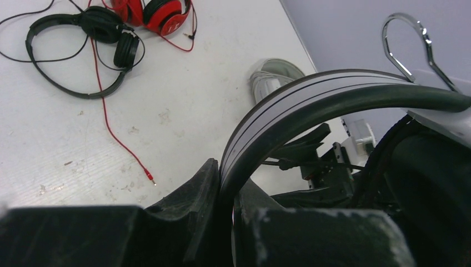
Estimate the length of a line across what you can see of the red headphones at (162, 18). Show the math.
True size ~ 12.9 cm
Edges: (121, 18), (186, 18)
Size in the image = 186 - 121 = 65 px
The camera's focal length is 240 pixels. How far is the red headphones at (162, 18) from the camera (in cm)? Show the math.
Distance from the camera = focal length * true size / size in the image = 240 * 12.9 / 65 = 47.6 cm
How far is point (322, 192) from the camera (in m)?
0.365
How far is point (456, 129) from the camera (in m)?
0.087
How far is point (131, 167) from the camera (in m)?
0.463
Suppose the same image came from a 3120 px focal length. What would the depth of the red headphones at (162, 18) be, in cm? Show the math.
Distance from the camera = focal length * true size / size in the image = 3120 * 12.9 / 65 = 619.2 cm
